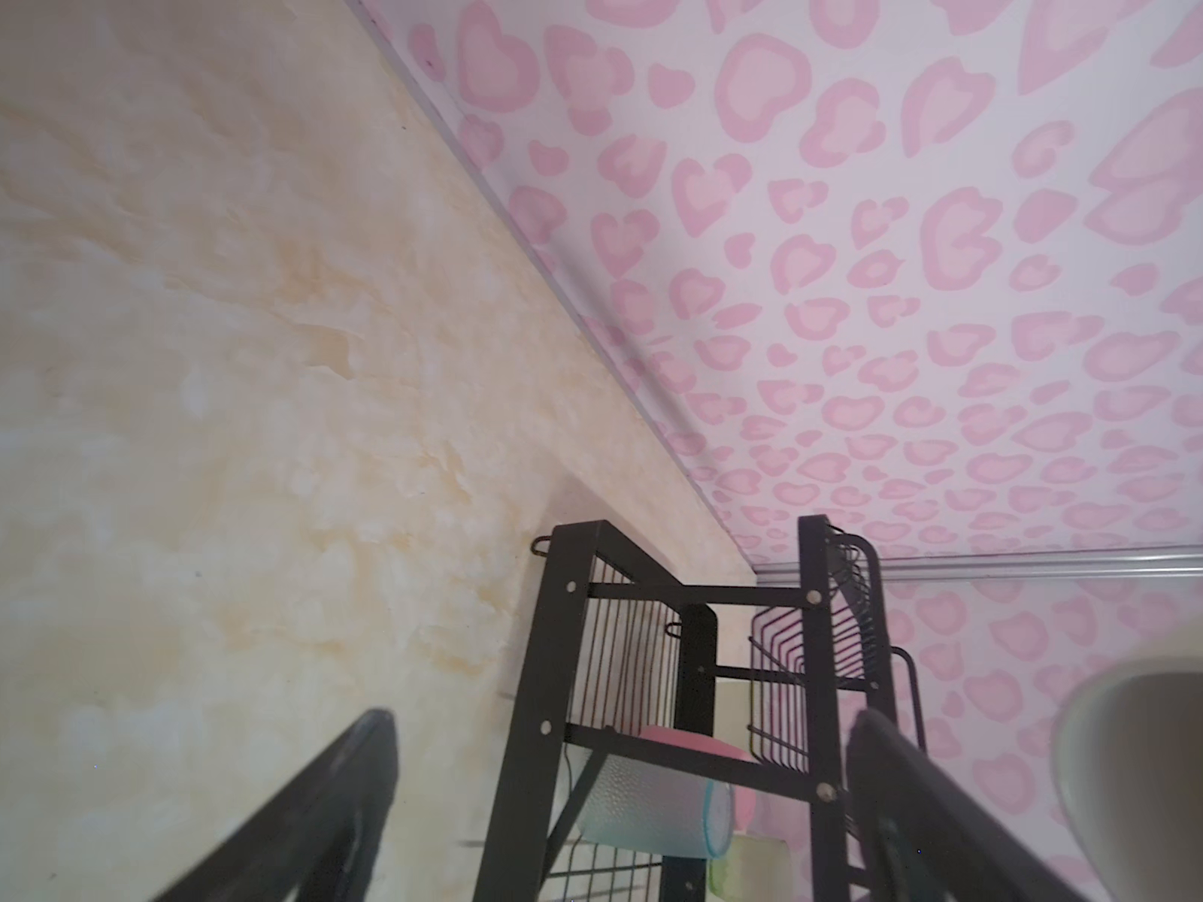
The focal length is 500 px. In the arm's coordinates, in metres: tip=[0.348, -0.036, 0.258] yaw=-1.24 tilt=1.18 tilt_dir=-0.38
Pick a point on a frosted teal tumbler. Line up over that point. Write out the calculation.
Frosted teal tumbler: pixel (656, 812)
Where the gripper would land: (118, 680)
Error right in the picture ≈ 0.305 m
Error up in the picture ≈ -0.107 m
Picture right, in the arm's axes = (cos(yaw), sin(yaw)) = (cos(-1.24), sin(-1.24)) = (0.325, -0.946)
Picture up, in the arm's axes = (-sin(yaw), cos(yaw)) = (0.946, 0.325)
Move = error right × picture right + error up × picture up = 0.305 × (0.325, -0.946) + (-0.107) × (0.946, 0.325) = (-0.002, -0.323) m
New position = tip + move = (0.348, -0.036) + (-0.002, -0.323) = (0.346, -0.359) m
Length of the move = √((-0.002)² + (-0.323)²) = 0.323 m
Already lined up (within 0.02 m)? 0.323 ≥ 0.02, so no
